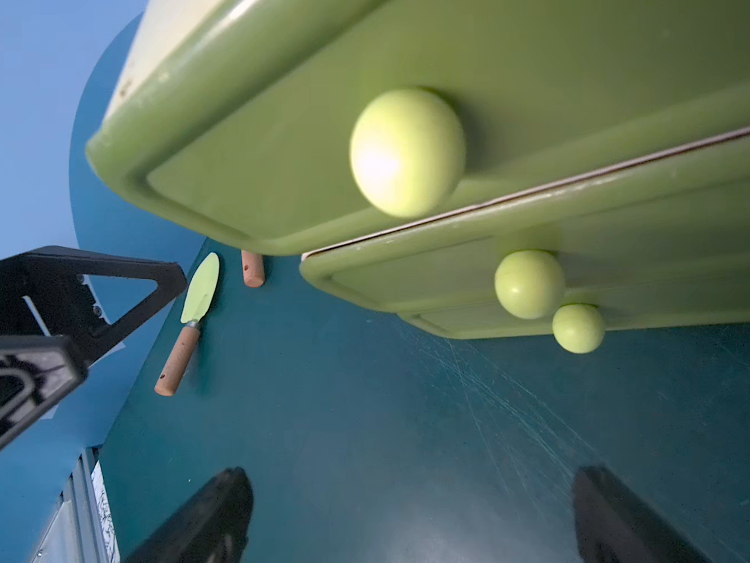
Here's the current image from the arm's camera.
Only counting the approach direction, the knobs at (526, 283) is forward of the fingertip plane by 2 in.
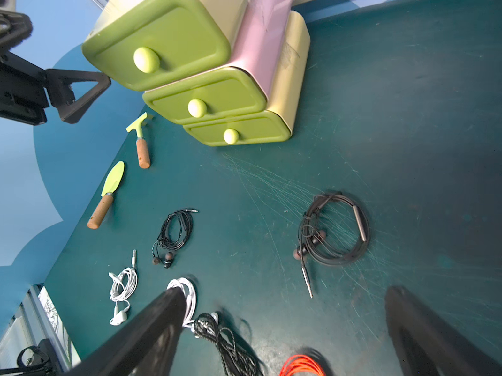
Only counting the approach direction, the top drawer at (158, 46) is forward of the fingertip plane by 8 in.
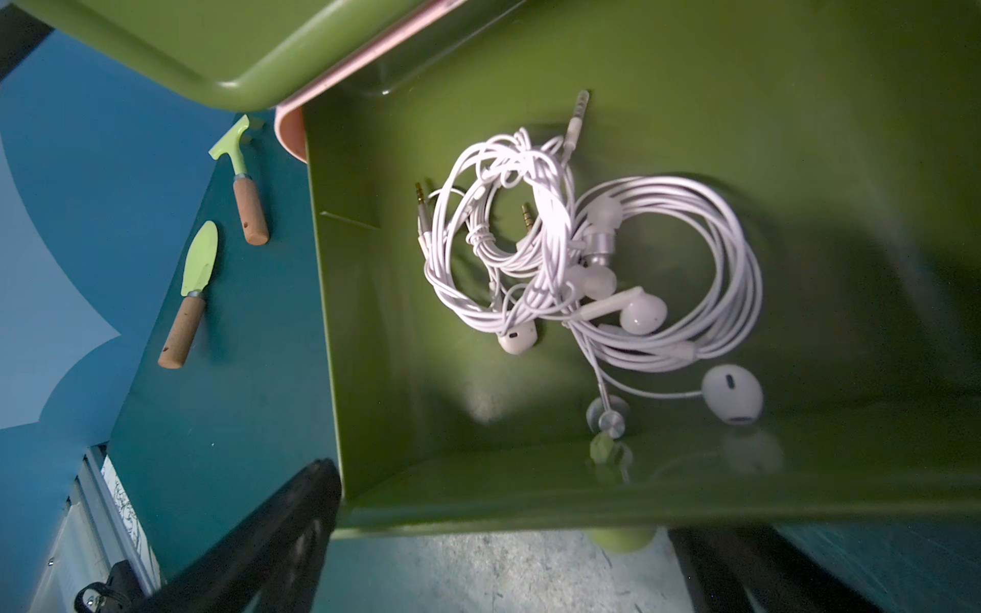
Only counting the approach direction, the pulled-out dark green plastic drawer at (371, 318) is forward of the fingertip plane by 3 in.
